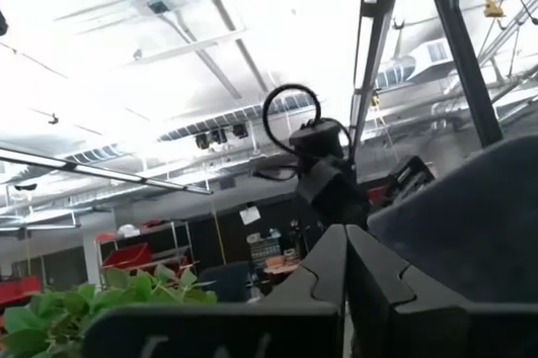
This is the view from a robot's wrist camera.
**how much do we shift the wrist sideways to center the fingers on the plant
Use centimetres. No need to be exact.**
left: 27

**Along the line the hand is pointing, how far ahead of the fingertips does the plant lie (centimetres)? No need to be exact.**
15

